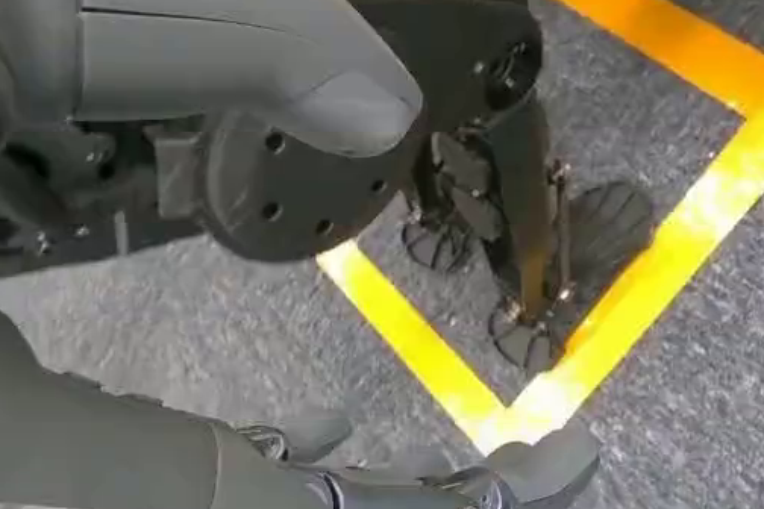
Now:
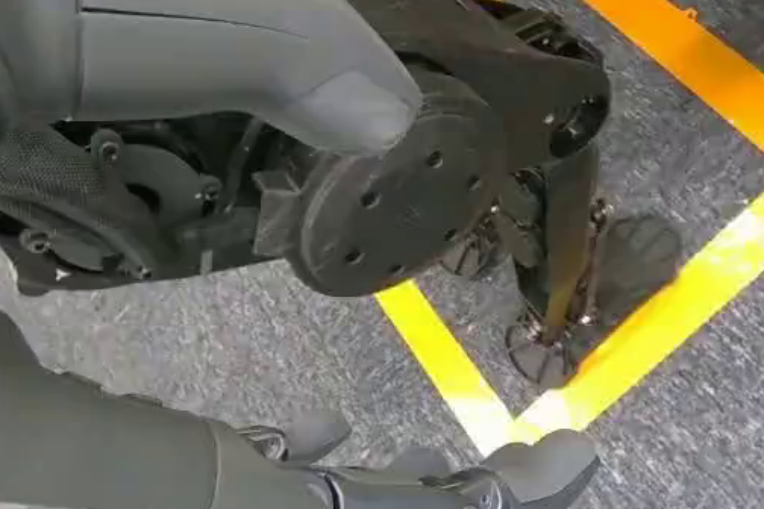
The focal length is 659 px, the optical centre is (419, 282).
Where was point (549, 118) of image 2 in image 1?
[478, 67]
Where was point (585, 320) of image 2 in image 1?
[564, 295]
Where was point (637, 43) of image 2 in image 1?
[585, 14]
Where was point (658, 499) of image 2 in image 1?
[663, 470]
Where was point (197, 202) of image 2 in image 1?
[90, 164]
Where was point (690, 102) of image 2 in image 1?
[643, 64]
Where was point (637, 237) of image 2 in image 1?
[607, 205]
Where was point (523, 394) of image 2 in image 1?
[513, 382]
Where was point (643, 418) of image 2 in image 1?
[636, 389]
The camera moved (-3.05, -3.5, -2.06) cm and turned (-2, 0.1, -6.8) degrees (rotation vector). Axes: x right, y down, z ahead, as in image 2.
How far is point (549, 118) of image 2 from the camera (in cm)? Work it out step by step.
In image 1: (478, 67)
Lens distortion: small
Corrected for the turn = (478, 67) rotated by (2, -0.1, 6.8) degrees = (504, 50)
Shift in y = 50 - 118 = -68 px
Pixels from centre = 50 - 282 = -232 px
Depth = (focal length * move down - pixels from centre * move ahead) / shift = (659 * (-3.5) - (-232) * (-2.06)) / (-68) = (-2306.5 - 477.92) / (-68) = -2784.42 / (-68) = 40.9 cm
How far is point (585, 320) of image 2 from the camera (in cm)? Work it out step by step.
In image 1: (564, 295)
Lens distortion: small
Corrected for the turn = (564, 295) rotated by (2, -0.1, 6.8) degrees = (562, 289)
Shift in y = 289 - 320 = -31 px
Pixels from centre = 289 - 282 = 7 px
Depth = (focal length * move down - pixels from centre * move ahead) / shift = (659 * (-3.5) - 7 * (-2.06)) / (-31) = (-2306.5 - (-14.42)) / (-31) = -2292.08 / (-31) = 73.9 cm
